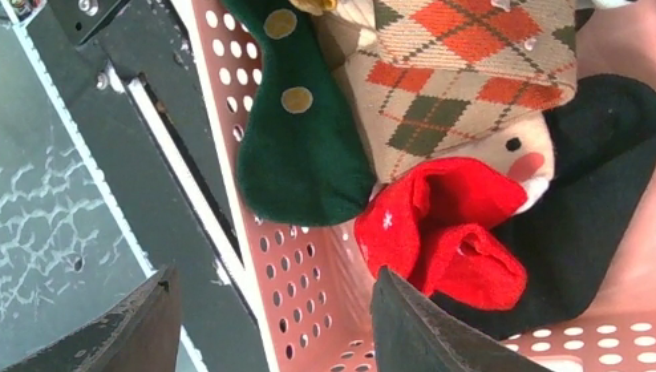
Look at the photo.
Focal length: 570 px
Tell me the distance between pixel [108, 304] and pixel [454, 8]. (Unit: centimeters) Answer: 34.5 centimeters
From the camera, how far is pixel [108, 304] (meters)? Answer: 0.441 meters
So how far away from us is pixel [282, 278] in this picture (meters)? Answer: 0.308 meters
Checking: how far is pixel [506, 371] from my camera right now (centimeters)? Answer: 8.4 centimeters
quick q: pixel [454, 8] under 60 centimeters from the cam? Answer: Yep
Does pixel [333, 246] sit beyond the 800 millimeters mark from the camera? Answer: Nope
